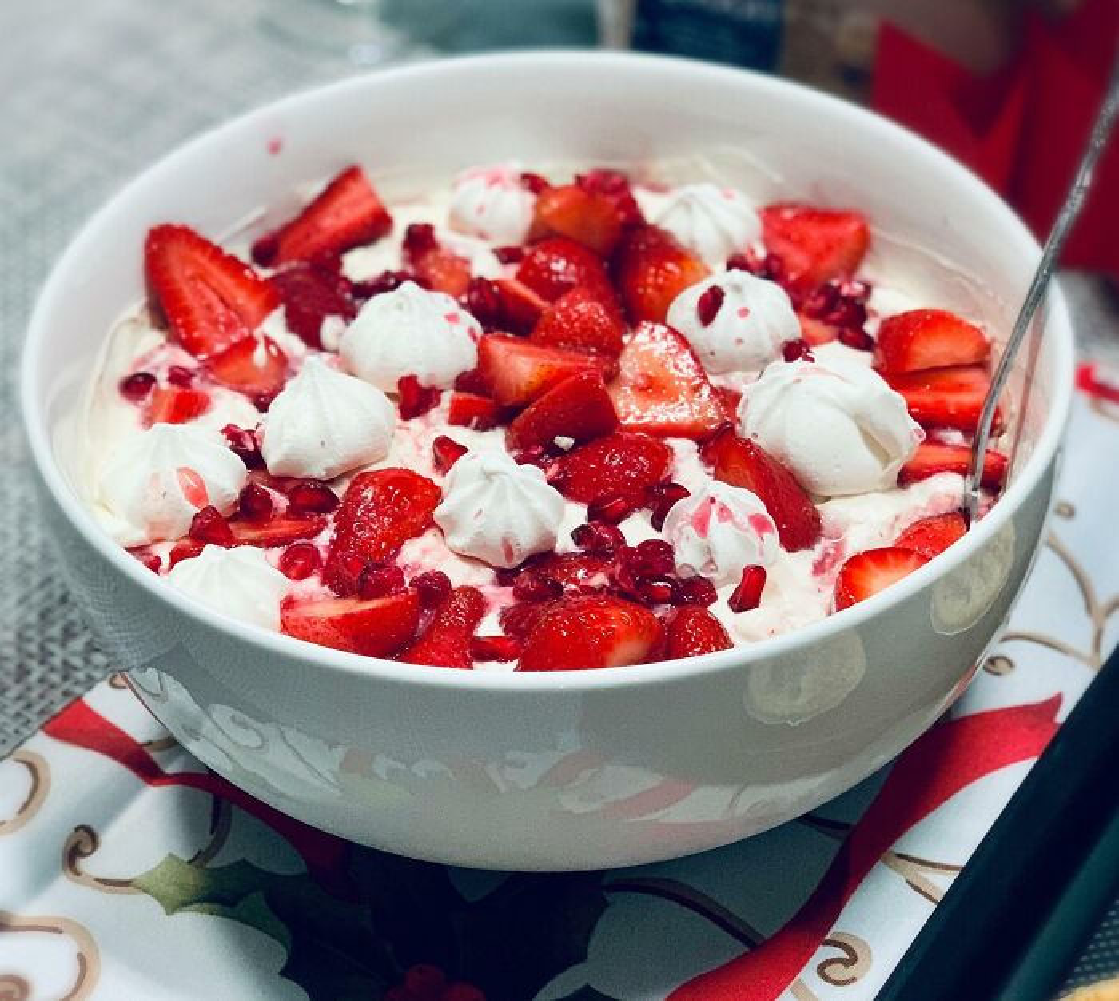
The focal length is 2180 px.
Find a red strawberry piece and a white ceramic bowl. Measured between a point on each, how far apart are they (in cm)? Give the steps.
Red strawberry piece: pixel (592, 635), depth ≈ 46.3 cm
White ceramic bowl: pixel (558, 725), depth ≈ 43.1 cm
Offset across the image ≈ 1.7 cm
Depth offset = 46.3 - 43.1 = 3.2 cm
Distance = √(offset across the image² + depth offset²) = √(1.7² + 3.2²) = 3.6 cm
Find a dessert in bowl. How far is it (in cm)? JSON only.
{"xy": [560, 472], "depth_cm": 53.5}
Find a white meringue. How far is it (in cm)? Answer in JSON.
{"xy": [830, 422], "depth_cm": 52.6}
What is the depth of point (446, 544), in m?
0.52
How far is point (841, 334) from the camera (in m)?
0.59
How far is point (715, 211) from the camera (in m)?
0.62
